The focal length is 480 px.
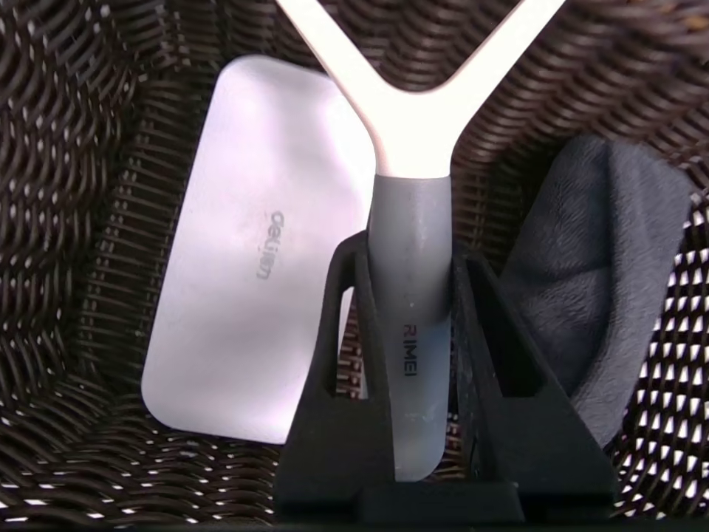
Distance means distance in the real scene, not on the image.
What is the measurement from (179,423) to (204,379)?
0.055ft

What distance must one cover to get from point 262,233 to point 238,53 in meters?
0.073

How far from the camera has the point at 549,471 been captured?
83 mm

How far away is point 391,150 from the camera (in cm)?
13.0

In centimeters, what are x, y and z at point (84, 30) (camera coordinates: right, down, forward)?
(-8.9, -7.7, 15.9)

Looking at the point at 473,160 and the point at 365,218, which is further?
the point at 473,160

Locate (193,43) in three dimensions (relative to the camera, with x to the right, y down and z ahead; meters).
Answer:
(-0.062, -0.086, 0.186)

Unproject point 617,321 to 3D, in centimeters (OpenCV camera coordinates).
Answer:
(8.6, 1.8, 15.1)

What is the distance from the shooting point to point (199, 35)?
0.597 ft

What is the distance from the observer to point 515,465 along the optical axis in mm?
85

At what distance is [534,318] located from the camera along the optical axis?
169 mm

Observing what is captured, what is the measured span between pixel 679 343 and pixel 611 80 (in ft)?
0.383

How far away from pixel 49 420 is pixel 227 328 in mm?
60

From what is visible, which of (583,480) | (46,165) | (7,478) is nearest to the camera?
(583,480)

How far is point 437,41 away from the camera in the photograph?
6.24 inches

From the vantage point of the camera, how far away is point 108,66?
0.174m

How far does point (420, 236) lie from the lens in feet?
0.440

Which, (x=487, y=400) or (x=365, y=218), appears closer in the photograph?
(x=487, y=400)

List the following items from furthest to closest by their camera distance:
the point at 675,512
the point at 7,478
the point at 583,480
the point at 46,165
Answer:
the point at 675,512 → the point at 46,165 → the point at 7,478 → the point at 583,480

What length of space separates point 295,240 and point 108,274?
75 mm

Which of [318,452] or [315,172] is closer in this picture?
[318,452]

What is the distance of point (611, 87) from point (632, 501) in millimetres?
163

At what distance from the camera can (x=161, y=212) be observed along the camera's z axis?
193 mm
